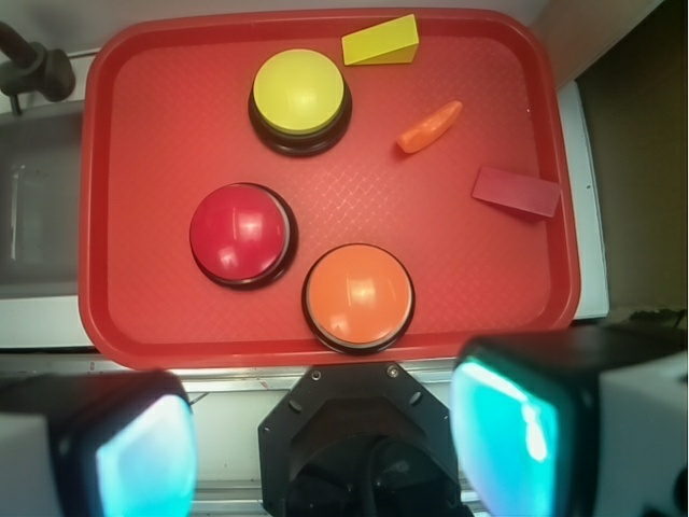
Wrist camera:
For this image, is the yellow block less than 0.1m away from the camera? no
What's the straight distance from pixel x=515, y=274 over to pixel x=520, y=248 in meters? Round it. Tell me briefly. As the crow flies, pixel x=515, y=274 to pixel x=520, y=248 is 0.02m.
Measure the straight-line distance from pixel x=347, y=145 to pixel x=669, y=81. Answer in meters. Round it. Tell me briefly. The Euclidean distance from pixel x=347, y=145 to pixel x=669, y=81 measures 0.25m.
